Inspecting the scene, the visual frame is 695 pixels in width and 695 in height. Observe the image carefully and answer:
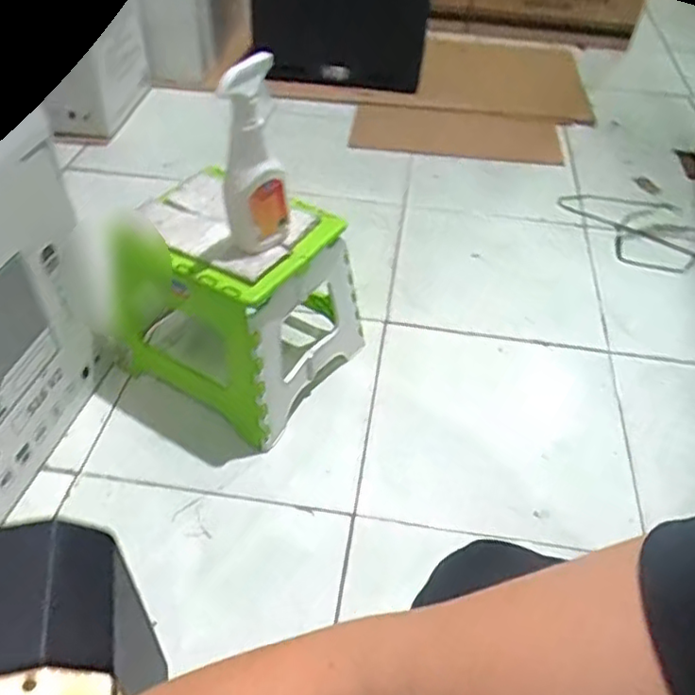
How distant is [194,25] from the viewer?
5.815 feet

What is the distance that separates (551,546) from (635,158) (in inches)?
45.96

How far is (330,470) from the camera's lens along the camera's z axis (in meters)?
0.96

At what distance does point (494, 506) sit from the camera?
0.93 m

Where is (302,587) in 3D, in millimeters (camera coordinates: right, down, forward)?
(-57, 304, 827)

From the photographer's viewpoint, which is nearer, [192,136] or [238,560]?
[238,560]

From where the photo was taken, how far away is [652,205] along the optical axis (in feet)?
4.97

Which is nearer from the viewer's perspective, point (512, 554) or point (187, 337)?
point (512, 554)

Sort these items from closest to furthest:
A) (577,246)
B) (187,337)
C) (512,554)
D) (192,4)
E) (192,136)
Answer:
(512,554) < (187,337) < (577,246) < (192,136) < (192,4)

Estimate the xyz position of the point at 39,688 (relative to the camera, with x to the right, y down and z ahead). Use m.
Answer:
(-0.164, 0.181, 0.347)

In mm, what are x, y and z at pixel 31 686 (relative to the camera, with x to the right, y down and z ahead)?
(-167, 180, 347)

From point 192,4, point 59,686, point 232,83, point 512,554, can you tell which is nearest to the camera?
point 59,686

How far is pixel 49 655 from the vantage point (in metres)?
0.36

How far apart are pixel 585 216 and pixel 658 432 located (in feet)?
1.79

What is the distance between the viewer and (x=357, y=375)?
1085 millimetres

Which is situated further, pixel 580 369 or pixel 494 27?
pixel 494 27

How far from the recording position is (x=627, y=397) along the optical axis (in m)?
1.10

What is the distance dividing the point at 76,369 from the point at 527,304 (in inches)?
33.27

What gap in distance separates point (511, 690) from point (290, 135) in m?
1.56

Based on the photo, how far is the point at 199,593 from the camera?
0.84m

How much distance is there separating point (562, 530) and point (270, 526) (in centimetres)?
40.3

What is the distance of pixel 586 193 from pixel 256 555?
1124 mm

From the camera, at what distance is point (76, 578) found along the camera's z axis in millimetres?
397
